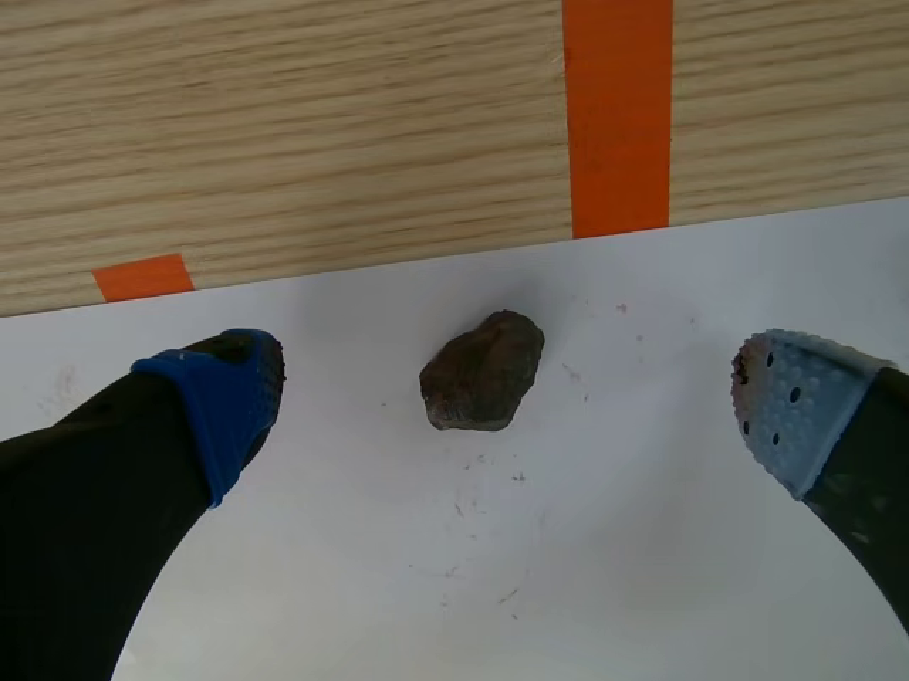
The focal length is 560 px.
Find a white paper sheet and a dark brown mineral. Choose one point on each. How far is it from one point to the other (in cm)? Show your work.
White paper sheet: pixel (597, 569), depth ≈ 15.5 cm
Dark brown mineral: pixel (483, 372), depth ≈ 11.0 cm
Offset in the image plane ≈ 6.6 cm
Depth offset = 15.5 - 11.0 = 4.5 cm
Total distance = √(offset in the image plane² + depth offset²) = √(6.6² + 4.5²) = 8.0 cm
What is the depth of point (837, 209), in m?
0.12
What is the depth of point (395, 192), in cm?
11.3
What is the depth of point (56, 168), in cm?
11.1
